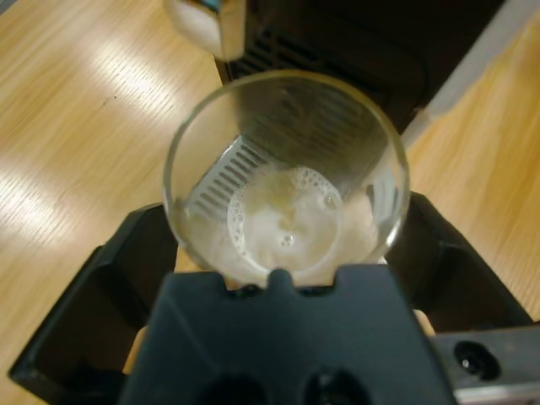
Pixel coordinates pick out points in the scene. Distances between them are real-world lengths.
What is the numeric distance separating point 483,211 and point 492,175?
3.0cm

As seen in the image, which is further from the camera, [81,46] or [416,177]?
[81,46]

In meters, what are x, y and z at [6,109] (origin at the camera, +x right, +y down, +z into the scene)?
(-0.243, -0.099, 0.215)

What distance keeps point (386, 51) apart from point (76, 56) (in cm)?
28.9

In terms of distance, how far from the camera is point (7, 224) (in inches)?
7.40

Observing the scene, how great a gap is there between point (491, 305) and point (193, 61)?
258mm

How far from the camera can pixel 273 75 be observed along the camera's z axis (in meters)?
0.081

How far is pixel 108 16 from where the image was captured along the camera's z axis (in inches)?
9.37

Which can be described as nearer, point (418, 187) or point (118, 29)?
point (418, 187)

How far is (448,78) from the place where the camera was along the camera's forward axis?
61 mm

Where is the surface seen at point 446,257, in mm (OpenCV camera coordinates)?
(51, 12, 74)

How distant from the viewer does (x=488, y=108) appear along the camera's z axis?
0.199 meters

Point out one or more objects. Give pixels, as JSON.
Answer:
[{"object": "glass", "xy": [287, 126]}]

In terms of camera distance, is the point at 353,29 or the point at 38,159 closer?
the point at 353,29

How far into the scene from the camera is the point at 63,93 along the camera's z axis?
0.217 m

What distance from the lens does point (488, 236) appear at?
17.3 centimetres

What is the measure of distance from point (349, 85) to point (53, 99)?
0.266 m

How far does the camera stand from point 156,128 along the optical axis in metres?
0.204
